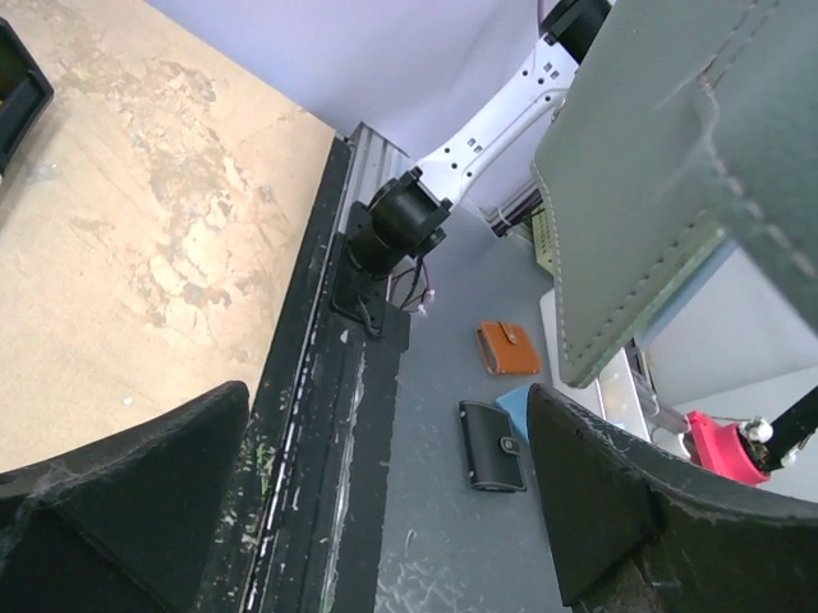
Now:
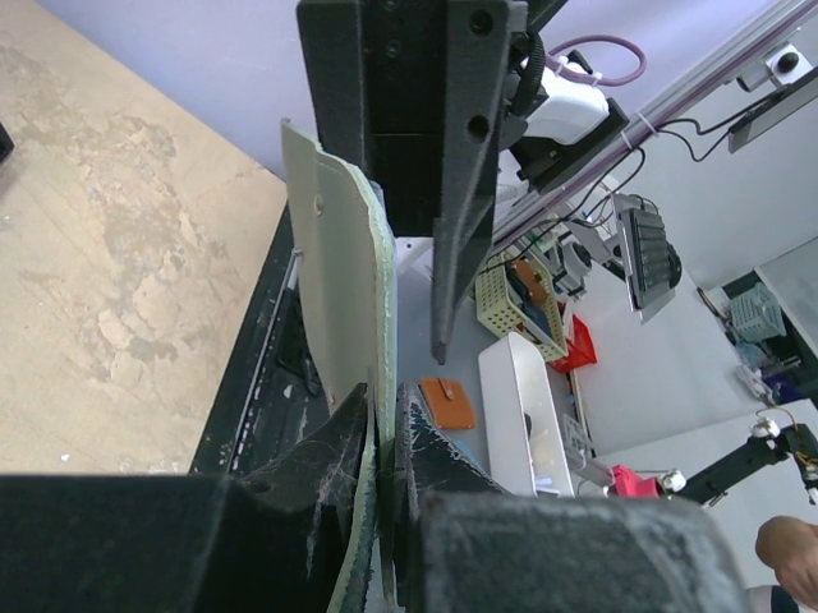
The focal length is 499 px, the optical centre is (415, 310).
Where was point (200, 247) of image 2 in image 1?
[246, 192]
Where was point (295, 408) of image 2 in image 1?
[353, 352]
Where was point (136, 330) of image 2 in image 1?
[187, 276]
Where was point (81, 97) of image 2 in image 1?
[117, 43]
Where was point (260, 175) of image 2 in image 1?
[302, 118]
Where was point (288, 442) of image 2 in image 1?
[347, 387]
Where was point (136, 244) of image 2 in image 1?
[182, 190]
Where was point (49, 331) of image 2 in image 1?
[103, 277]
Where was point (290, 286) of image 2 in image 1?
[341, 230]
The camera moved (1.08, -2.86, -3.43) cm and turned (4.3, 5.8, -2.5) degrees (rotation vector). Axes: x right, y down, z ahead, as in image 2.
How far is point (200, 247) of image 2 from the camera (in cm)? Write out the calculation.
In image 1: (246, 192)
Lens distortion: small
Corrected for the turn = (246, 192) rotated by (-4.3, -5.8, 2.5) degrees = (195, 219)
Disparity in y = 219 - 247 = -28 px
Pixels from centre = 219 - 310 = -91 px
Depth = (focal length * move down - pixels from centre * move ahead) / disparity = (499 * (-2.86) - (-91) * (-3.43)) / (-28) = (-1427.14 - 312.13) / (-28) = -1739.27 / (-28) = 62.1 cm
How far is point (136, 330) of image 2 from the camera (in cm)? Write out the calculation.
In image 1: (187, 276)
Lens distortion: small
Corrected for the turn = (187, 276) rotated by (-4.3, -5.8, 2.5) degrees = (125, 301)
Disparity in y = 301 - 330 = -29 px
Pixels from centre = 301 - 310 = -9 px
Depth = (focal length * move down - pixels from centre * move ahead) / disparity = (499 * (-2.86) - (-9) * (-3.43)) / (-29) = (-1427.14 - 30.87) / (-29) = -1458.01 / (-29) = 50.3 cm
